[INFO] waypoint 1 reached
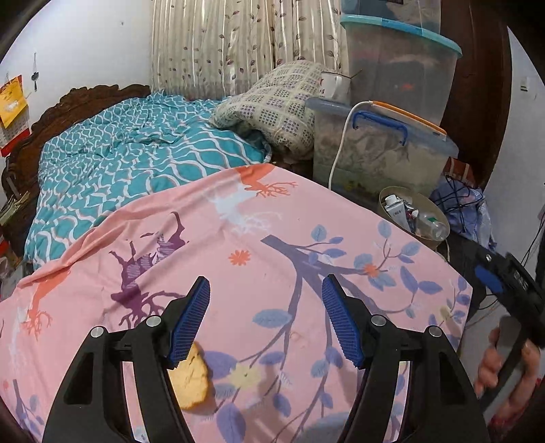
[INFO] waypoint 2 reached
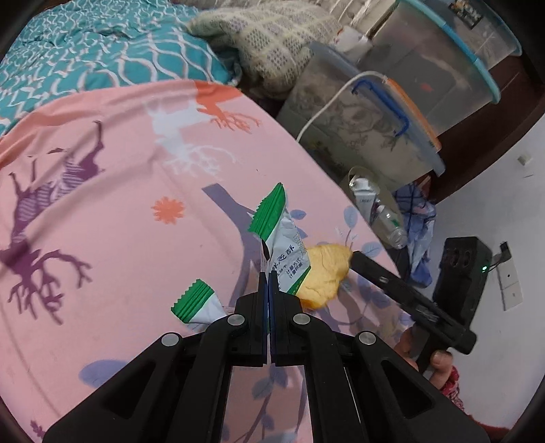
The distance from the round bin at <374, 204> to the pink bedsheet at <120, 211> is 42.4 cm.
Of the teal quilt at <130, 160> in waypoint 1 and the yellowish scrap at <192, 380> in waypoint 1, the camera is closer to the yellowish scrap.
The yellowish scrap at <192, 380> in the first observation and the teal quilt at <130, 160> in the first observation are 85.9 cm apart.
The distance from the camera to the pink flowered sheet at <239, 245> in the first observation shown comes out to 33.3 cm.
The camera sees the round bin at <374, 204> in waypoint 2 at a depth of 38.3 cm.
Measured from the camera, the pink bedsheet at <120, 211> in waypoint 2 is 16.7 cm away.
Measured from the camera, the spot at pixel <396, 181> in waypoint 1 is 50.2 cm away.
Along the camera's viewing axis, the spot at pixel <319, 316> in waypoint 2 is 21.3 cm out.
